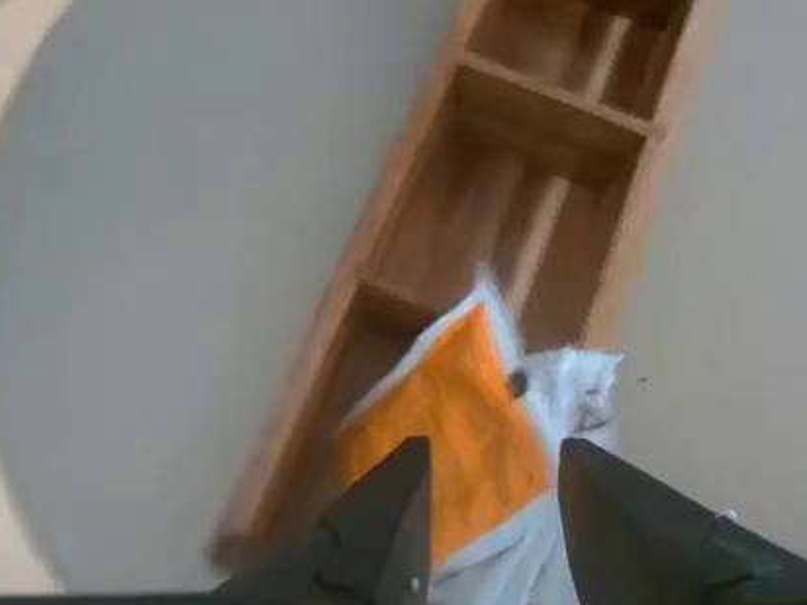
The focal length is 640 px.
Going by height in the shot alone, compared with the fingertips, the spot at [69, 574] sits lower.
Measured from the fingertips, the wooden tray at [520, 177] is 14.9 cm away.
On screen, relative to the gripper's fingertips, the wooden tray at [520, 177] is higher.
